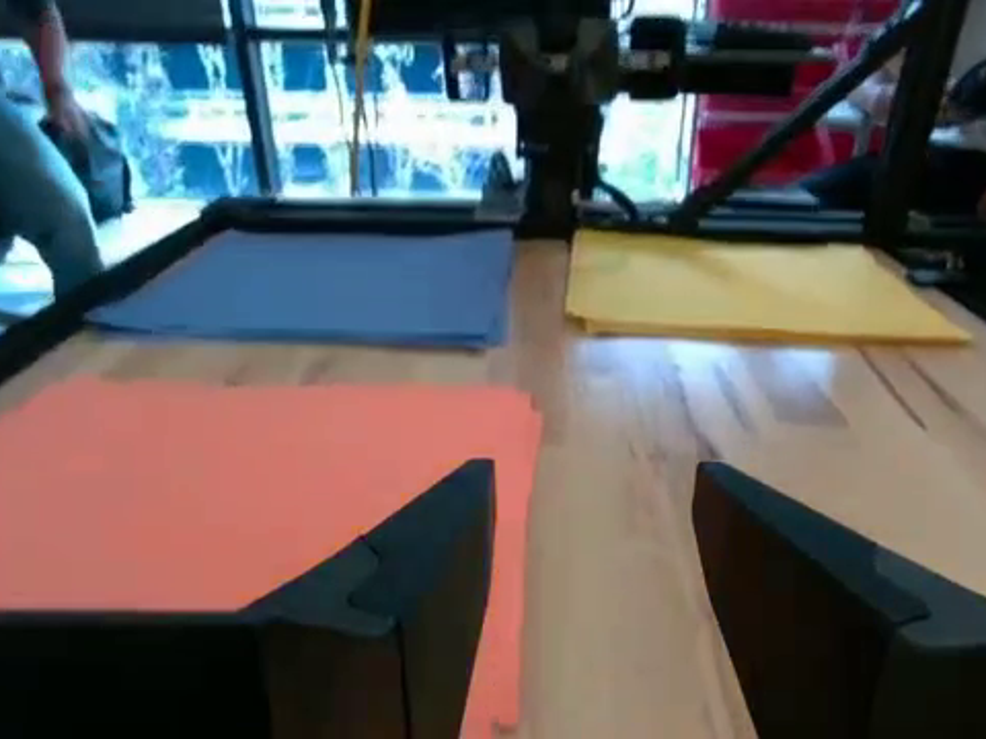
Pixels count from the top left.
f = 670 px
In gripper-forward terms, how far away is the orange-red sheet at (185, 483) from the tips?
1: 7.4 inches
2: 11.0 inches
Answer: 1
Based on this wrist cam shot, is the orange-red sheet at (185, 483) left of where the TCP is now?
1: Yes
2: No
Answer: 1
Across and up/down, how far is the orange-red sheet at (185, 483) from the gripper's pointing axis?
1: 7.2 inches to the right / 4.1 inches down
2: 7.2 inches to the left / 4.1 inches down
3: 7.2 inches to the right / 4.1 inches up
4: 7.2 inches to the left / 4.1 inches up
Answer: 2
